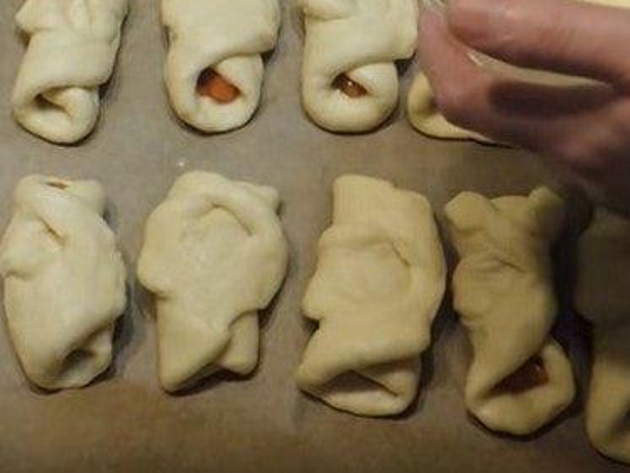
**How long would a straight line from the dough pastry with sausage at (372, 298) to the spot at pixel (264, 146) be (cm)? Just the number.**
9.4

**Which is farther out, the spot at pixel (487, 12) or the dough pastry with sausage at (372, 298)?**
dough pastry with sausage at (372, 298)

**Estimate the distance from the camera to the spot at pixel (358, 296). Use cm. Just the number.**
69.8

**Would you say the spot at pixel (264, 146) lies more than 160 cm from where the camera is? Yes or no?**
No.

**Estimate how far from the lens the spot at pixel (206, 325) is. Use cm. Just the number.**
68.1

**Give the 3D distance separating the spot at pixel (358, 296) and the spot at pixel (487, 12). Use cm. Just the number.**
19.8

